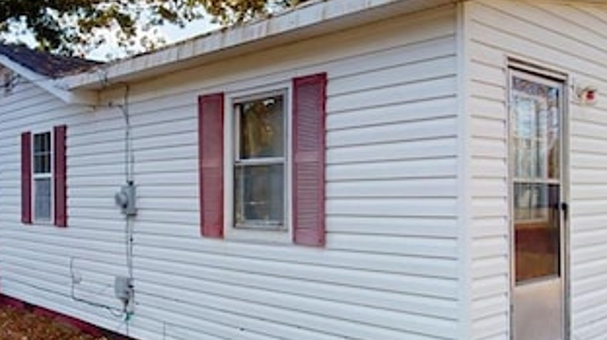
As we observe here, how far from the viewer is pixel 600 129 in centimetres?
492

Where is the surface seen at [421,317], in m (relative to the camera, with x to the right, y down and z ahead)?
(0.75, 0.93, 3.83)

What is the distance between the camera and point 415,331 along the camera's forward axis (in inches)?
152

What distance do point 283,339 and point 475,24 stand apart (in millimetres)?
2743

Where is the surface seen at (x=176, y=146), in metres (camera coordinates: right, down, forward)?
(-1.17, -0.21, 5.94)

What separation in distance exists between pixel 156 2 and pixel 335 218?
1558 centimetres

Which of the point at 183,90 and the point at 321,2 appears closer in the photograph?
the point at 321,2

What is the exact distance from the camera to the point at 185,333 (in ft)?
19.2

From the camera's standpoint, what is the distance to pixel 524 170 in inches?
167

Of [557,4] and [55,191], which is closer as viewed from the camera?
[557,4]

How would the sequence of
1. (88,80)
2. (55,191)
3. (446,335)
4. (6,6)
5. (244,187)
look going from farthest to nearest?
(6,6) > (55,191) > (88,80) > (244,187) > (446,335)

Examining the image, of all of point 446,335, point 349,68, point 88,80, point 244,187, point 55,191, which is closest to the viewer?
point 446,335

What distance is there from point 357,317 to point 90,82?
3970 mm

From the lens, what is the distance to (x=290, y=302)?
4744 millimetres

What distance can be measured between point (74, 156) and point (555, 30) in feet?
18.2

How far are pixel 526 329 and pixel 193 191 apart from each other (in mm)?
3109

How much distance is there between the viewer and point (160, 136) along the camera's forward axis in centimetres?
616

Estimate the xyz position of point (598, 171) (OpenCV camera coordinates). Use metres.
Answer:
(2.41, 0.02, 4.86)

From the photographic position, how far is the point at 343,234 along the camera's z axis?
4344mm

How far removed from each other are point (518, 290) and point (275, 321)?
190cm

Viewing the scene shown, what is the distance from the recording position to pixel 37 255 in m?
8.38

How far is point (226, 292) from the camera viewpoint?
5352mm

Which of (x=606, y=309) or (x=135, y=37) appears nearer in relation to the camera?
(x=606, y=309)
